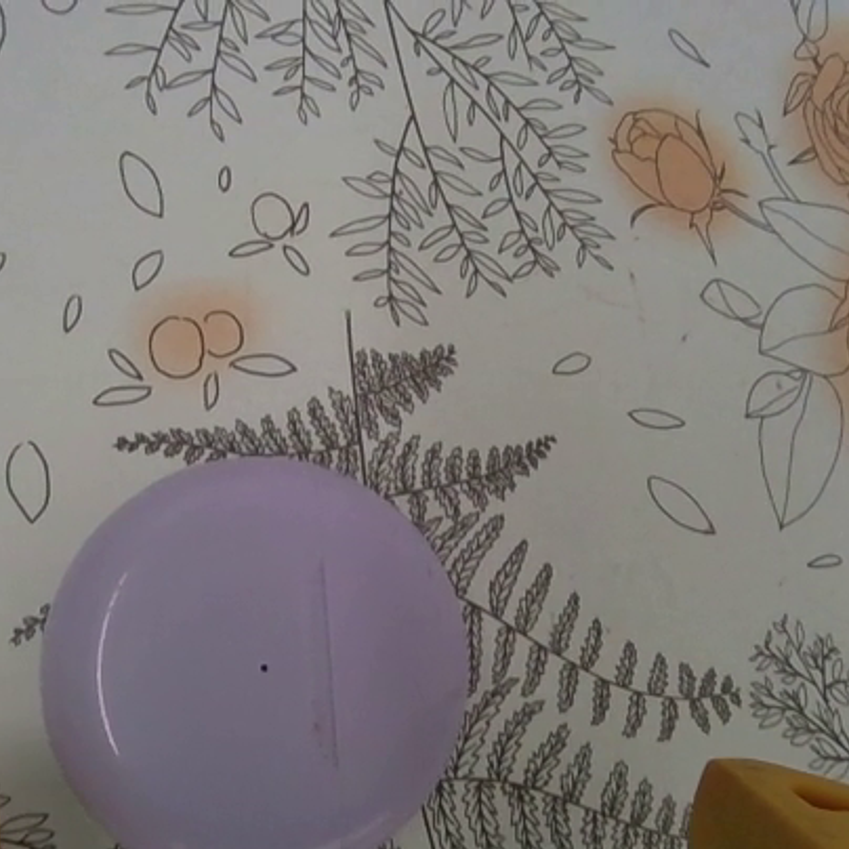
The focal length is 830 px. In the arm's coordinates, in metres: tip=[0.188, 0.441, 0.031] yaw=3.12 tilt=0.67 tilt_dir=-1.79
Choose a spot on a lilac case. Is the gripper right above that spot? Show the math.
Lilac case: at (255, 669)
Spot straight below the gripper: (343, 804)
Gap right in the image ≈ -0.010 m
Gap up in the image ≈ 0.015 m
Image right, in the arm's axes = (cos(yaw), sin(yaw)) = (cos(3.12), sin(3.12)) = (-1.000, 0.022)
Image up, in the arm's axes = (-sin(yaw), cos(yaw)) = (-0.022, -1.000)
Move = gap right * image right + gap up * image up = -0.010 * (-1.000, 0.022) + 0.015 * (-0.022, -1.000) = (0.010, -0.015) m
New position = tip + move = (0.188, 0.441) + (0.010, -0.015) = (0.198, 0.426) m
Length of the move = sqrt(0.010^2 + (-0.015)^2) = 0.018 m
Lined up (within 0.02 m)? 0.018 < 0.02, so yes
